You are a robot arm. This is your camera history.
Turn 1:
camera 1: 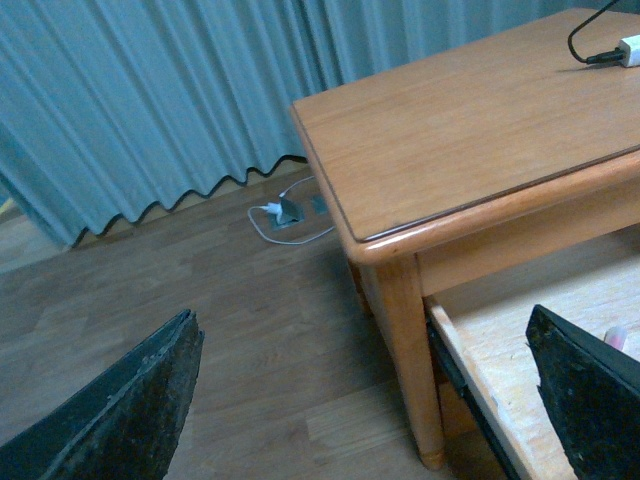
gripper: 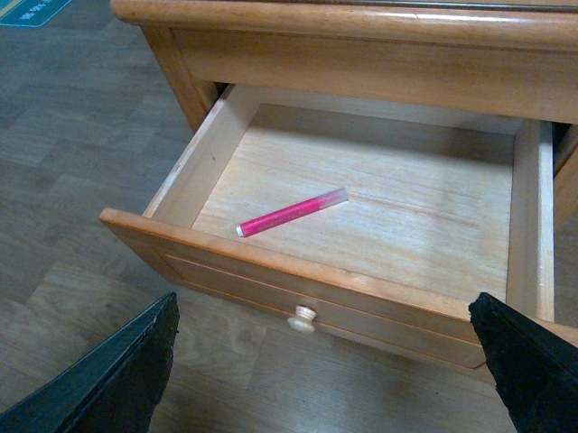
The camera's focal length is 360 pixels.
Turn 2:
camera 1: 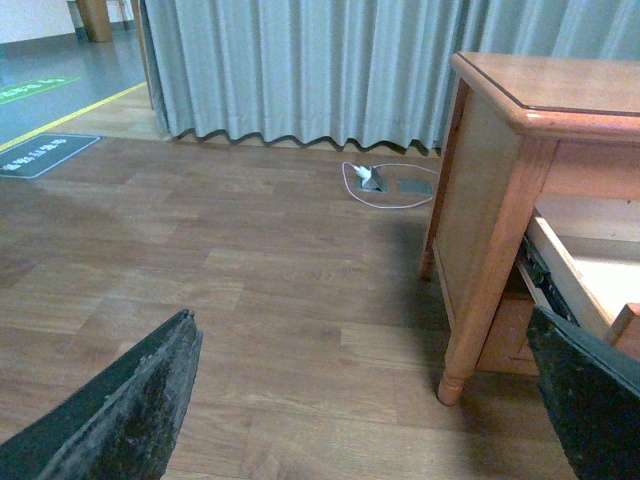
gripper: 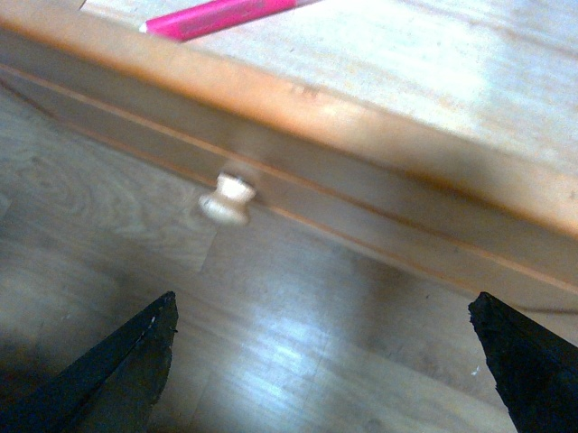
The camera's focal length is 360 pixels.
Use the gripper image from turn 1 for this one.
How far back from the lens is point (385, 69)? Its depth is about 30.4 centimeters.
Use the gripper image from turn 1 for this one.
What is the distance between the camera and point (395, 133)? Depth: 44.6 centimeters.
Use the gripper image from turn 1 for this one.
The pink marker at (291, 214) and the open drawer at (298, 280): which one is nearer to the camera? The open drawer is closest.
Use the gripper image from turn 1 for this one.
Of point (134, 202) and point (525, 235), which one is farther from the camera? Point (134, 202), by depth.
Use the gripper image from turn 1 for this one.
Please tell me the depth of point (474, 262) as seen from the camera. Depth: 34.6 centimeters.
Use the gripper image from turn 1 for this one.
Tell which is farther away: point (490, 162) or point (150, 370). Probably point (490, 162).
